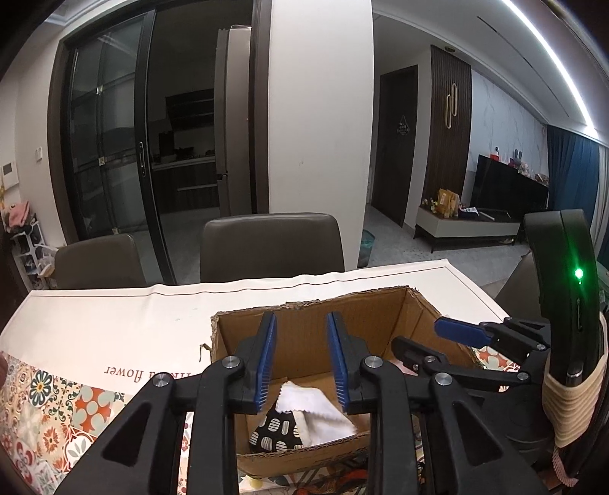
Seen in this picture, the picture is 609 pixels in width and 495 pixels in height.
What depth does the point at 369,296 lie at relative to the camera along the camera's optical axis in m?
0.255

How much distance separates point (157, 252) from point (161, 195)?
1.938 meters

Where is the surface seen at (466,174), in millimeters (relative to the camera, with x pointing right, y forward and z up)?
(2001, 2197, 1021)

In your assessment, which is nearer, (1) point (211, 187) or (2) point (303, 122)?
(2) point (303, 122)

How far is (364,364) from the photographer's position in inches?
3.15

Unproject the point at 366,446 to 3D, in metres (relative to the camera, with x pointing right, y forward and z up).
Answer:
(0.055, 0.147, -0.159)

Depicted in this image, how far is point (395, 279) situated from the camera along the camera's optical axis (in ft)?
1.768

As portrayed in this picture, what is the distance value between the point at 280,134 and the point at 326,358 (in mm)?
1127

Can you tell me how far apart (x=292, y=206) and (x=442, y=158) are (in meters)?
1.939

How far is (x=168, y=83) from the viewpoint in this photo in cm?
213.3

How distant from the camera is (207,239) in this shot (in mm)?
551

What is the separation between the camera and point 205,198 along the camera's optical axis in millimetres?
2948

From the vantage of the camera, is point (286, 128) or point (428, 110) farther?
point (428, 110)

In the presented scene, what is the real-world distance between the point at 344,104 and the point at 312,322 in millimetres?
1230

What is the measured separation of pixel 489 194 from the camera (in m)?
2.193

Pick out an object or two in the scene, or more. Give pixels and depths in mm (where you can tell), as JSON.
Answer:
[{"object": "patterned tile-print cover", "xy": [42, 411]}, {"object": "counter", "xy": [95, 328]}, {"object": "white pillar", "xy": [320, 114], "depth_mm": 1070}, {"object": "white cloth", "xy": [312, 411], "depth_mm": 200}, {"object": "black-and-white patterned fabric", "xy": [276, 432], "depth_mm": 195}]

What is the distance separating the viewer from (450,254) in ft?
7.120

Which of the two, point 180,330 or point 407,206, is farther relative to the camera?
point 407,206
